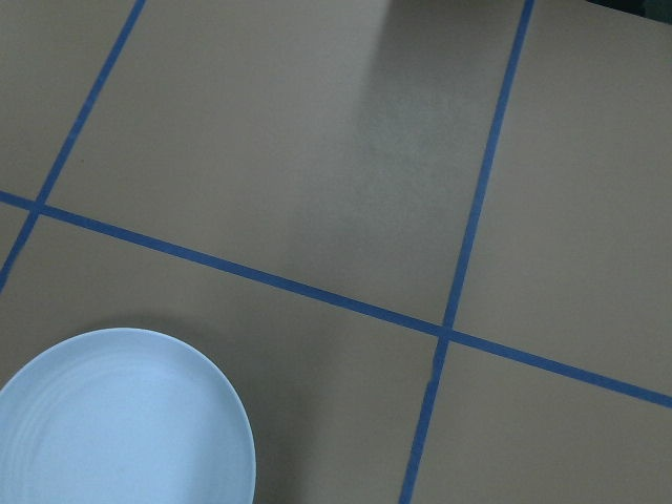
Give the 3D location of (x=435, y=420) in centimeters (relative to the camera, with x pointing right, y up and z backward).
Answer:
(8.6, -14.9, -42.5)

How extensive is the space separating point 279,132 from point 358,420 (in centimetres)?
28.5

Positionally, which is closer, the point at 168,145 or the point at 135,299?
the point at 135,299

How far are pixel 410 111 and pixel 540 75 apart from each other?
0.147 m

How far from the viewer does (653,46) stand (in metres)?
0.526

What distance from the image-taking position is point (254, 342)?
43.8 centimetres

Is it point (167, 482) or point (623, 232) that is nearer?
point (167, 482)

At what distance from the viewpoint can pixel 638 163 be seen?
0.492 metres

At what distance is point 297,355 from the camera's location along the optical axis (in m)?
0.436

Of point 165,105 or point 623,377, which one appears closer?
point 623,377

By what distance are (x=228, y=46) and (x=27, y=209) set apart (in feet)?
0.841

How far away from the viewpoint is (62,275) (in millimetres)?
447

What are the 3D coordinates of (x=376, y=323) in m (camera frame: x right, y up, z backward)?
(0.036, -0.067, -0.444)

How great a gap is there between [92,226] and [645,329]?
526 millimetres

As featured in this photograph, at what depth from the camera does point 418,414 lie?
1.397 ft

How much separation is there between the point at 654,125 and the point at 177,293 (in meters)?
0.509

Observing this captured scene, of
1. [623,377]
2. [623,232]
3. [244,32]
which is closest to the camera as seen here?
[623,377]

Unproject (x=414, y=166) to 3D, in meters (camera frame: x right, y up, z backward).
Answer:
(0.076, 0.084, -0.483)

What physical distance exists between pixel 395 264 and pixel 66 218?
1.033 feet

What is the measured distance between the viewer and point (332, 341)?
0.439m

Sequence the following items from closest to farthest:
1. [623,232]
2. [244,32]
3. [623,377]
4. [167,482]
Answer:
[167,482], [623,377], [623,232], [244,32]

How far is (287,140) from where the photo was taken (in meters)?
0.486

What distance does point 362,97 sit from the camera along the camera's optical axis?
500 mm
